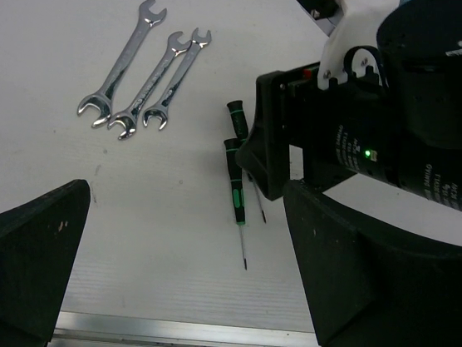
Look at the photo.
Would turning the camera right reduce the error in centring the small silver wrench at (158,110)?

no

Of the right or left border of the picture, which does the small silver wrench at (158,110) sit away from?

right

